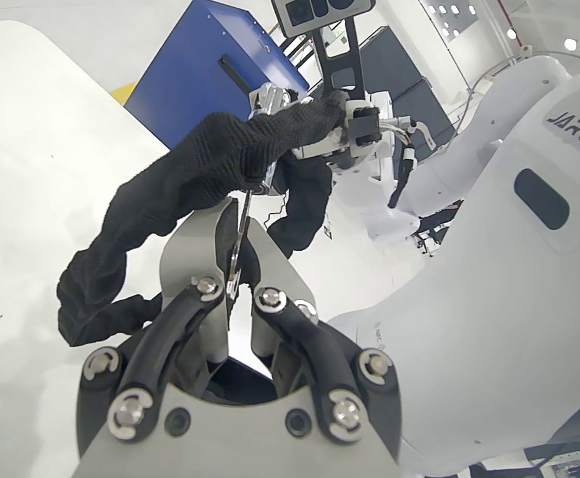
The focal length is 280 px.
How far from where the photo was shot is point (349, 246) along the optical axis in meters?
3.21

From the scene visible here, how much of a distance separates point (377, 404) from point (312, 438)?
0.02 meters

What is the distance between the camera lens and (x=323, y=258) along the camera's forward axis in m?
2.61

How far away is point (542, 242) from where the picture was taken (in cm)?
23.2

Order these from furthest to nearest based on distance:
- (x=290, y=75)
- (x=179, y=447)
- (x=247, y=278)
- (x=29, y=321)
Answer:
(x=290, y=75) → (x=29, y=321) → (x=247, y=278) → (x=179, y=447)

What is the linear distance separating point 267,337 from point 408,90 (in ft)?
13.30

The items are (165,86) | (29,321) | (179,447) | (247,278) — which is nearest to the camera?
(179,447)

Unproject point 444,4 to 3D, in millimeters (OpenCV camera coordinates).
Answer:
(2850, -4268, 5124)

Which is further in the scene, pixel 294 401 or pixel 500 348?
pixel 500 348

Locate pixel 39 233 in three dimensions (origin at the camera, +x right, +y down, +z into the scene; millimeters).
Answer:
(-300, -4, 289)

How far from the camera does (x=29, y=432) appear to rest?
21.0cm

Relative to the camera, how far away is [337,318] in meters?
0.49

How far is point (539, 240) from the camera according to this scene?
0.23 m

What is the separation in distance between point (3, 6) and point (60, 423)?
1991mm

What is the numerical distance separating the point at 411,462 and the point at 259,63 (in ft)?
2.69

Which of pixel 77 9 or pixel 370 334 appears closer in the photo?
pixel 370 334

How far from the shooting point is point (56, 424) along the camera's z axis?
23.1 cm

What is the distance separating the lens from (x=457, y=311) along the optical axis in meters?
0.30

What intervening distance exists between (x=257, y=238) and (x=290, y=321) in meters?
0.04

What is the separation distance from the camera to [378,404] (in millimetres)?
71

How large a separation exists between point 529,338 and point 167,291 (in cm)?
27.1

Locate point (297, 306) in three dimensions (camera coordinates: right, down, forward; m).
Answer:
(0.002, 0.021, 0.092)

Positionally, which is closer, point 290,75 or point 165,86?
point 165,86
